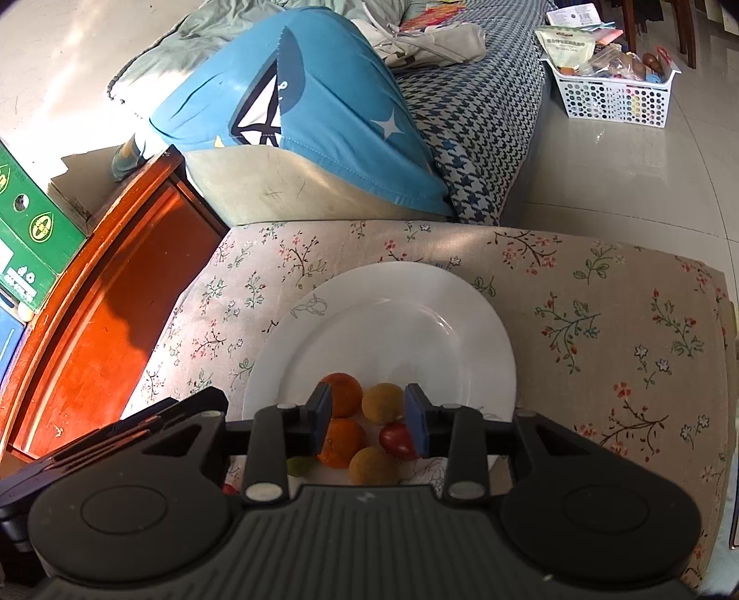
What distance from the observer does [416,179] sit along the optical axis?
28.6 centimetres

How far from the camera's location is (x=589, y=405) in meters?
0.166

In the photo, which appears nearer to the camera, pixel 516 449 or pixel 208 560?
pixel 208 560

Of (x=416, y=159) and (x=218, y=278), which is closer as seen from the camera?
(x=416, y=159)

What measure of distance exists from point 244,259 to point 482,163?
323 millimetres

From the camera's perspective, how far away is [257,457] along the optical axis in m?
0.068

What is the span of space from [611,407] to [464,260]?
0.506ft

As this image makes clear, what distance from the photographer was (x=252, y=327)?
1.092 feet

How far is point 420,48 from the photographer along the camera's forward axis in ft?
1.228

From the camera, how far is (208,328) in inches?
14.57

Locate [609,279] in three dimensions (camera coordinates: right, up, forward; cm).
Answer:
(17.2, 2.2, 19.6)

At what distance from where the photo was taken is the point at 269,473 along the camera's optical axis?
6.2 cm

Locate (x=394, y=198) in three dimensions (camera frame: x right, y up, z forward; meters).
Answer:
(0.028, 0.101, 0.298)

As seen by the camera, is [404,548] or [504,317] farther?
[504,317]

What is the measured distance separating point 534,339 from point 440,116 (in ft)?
0.953

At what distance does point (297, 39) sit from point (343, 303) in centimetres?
21.6

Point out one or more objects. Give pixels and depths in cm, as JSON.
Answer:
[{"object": "red fruit", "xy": [396, 439], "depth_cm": 18.7}, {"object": "floral-covered cushion", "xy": [577, 295], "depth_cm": 20.3}, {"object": "white plate", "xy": [415, 323], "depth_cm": 24.6}]

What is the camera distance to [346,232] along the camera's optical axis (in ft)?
1.094
